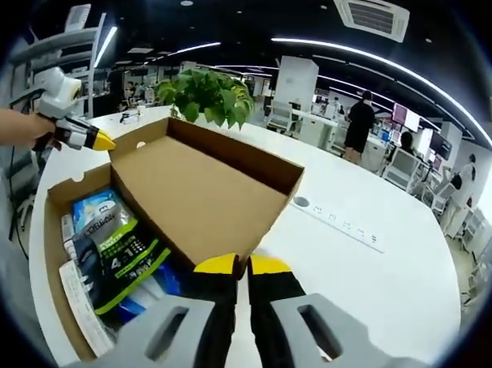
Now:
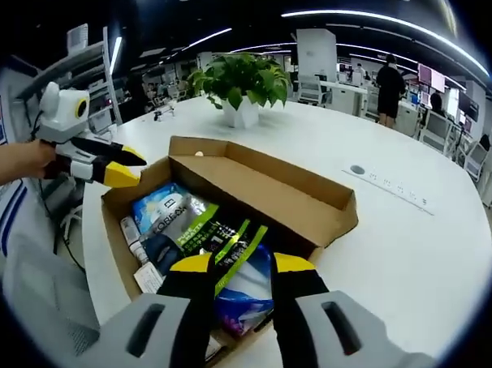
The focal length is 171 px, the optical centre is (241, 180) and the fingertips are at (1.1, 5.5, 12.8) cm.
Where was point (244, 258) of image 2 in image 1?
[145, 275]
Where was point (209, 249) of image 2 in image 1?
[120, 259]
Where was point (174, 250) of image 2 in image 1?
[95, 254]
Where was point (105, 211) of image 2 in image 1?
[48, 206]
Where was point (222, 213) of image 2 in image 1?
[139, 228]
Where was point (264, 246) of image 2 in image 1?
[164, 267]
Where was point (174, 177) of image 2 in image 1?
[113, 185]
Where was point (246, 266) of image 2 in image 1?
[150, 283]
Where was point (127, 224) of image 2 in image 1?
[66, 221]
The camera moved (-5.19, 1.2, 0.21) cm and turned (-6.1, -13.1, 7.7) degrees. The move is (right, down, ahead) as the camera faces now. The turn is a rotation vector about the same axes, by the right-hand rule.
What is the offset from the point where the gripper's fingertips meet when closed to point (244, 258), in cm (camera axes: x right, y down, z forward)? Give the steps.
Same point in image 1: (145, 275)
Lens distortion: too large to triangulate
Estimated depth ~ 15.4 cm
Right of the camera ~ 0.3 cm
Down from the camera ~ 7.7 cm
From the fingertips = (right, down, depth) - fingertips = (0.3, 7.7, 15.4) - (1.1, 5.5, 12.8) = (-0.8, 2.2, 2.6) cm
Is that point where the fingertips would close? no
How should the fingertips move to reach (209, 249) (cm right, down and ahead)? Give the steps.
Same point in image 1: (120, 259)
Lens distortion: too large to triangulate
Estimated depth ~ 17.5 cm
Right of the camera ~ -3.6 cm
Down from the camera ~ 7.6 cm
From the fingertips = (right, down, depth) - fingertips = (-3.6, 7.6, 17.5) - (1.1, 5.5, 12.8) = (-4.7, 2.1, 4.7) cm
Is that point where the fingertips would close? no
